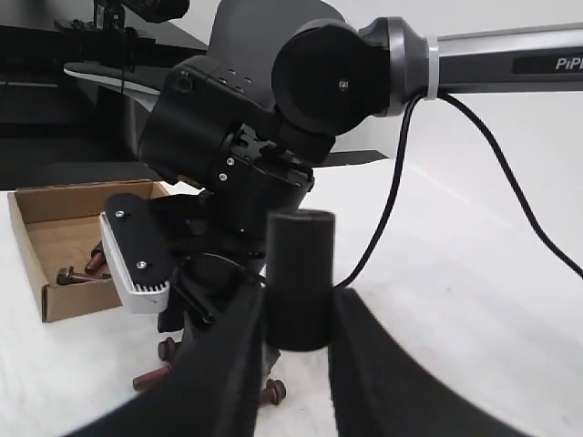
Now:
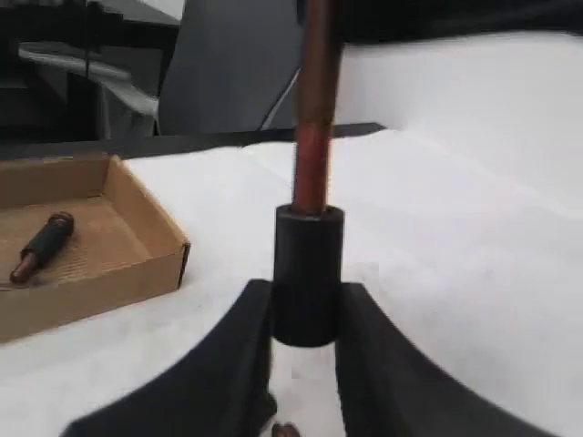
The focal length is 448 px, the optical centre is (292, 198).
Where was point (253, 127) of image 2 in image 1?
hidden
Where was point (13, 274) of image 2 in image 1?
[87, 267]
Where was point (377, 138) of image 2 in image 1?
[375, 166]
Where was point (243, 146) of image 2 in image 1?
hidden
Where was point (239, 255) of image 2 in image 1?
hidden
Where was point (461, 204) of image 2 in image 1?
[439, 230]
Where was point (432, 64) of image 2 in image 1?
[426, 104]
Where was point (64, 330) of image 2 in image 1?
[123, 309]
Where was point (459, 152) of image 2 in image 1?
[446, 182]
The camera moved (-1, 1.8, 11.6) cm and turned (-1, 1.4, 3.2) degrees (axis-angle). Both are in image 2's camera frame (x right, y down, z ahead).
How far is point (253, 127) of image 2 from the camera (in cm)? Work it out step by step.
In image 1: hidden, so can't triangulate
Depth by eye ≈ 94.7 cm
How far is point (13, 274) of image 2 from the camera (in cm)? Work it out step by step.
In image 1: (87, 267)
Lens distortion: small
Corrected for the turn = (87, 267) rotated by (1, -1.4, -3.2) degrees = (78, 271)
Disparity in x = 78 - 13 = 65 px
Pixels from centre = 78 - 292 = -214 px
Depth = (focal length · move right - pixels from centre · move ahead) / disparity = (448 · (-1) - (-214) · 11.6) / 65 = (-448 - (-2482.4)) / 65 = 2034.4 / 65 = 31.3 cm
